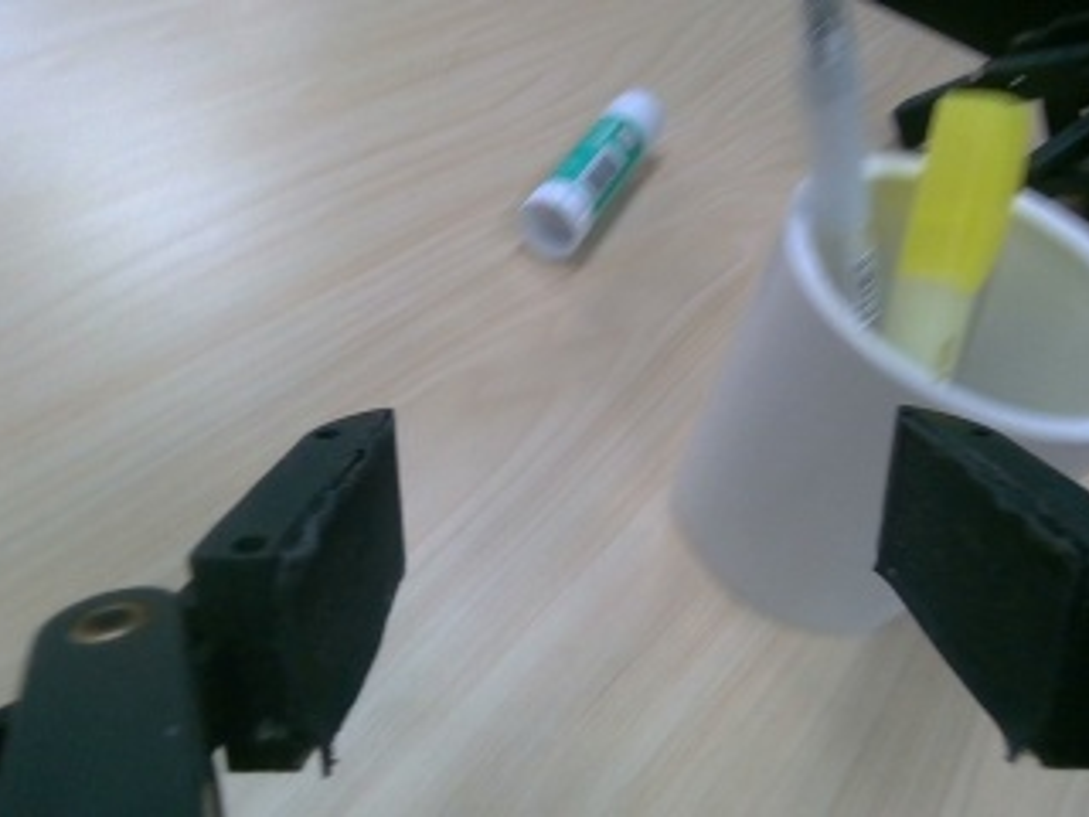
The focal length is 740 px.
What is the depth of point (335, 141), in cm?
30.6
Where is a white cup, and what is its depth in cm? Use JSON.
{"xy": [1070, 382], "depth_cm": 17.8}
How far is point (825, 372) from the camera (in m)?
0.150
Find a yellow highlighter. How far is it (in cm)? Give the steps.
Pixel: (974, 168)
Opposite edges: (911, 220), (1003, 242)
Span in pixels = √((1003 − 911)² + (242 − 220)²) = 95 px
True span ≈ 2.2 cm
Depth = focal length × true span / span in pixels = 740 × 2.2 / 95 = 17.1 cm
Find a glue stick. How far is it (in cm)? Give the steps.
Pixel: (563, 209)
Opposite edges: (568, 153), (619, 193)
Span in pixels = √((619 − 568)² + (193 − 153)²) = 65 px
True span ≈ 2.5 cm
Depth = focal length × true span / span in pixels = 740 × 2.5 / 65 = 28.5 cm
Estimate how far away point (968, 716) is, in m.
0.198
